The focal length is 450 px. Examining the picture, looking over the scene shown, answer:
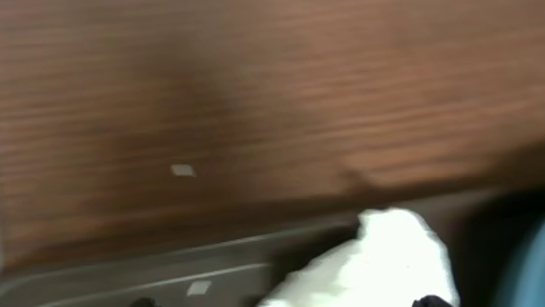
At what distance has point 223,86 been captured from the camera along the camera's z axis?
235mm

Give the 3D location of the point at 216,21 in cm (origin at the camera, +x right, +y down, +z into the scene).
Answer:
(-3.0, -7.2, 24.7)

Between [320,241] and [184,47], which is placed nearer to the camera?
[320,241]

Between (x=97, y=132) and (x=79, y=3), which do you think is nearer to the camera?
(x=97, y=132)

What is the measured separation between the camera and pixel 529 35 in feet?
0.927

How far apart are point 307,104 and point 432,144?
72 millimetres

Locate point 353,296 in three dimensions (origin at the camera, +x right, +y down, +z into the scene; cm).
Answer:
(3.2, 5.6, 17.3)

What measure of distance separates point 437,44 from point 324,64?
0.074 m

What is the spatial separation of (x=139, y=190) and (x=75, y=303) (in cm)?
5.5

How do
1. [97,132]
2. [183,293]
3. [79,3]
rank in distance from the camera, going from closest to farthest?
[183,293] → [97,132] → [79,3]

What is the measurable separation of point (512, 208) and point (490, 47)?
0.337 feet

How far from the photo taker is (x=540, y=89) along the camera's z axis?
0.270 meters

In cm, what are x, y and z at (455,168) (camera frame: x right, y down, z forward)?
(10.0, 0.8, 24.2)

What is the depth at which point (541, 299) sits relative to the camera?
0.220 meters

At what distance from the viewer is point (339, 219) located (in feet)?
0.707

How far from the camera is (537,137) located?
258 mm

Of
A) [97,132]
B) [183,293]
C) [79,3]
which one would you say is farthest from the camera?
[79,3]

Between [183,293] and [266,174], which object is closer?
[183,293]

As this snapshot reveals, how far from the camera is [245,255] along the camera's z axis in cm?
20.4

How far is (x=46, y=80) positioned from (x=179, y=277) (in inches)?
4.54

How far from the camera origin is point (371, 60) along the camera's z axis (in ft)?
0.839

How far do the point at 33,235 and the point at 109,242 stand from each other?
32 millimetres

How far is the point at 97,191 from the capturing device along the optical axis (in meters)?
0.207
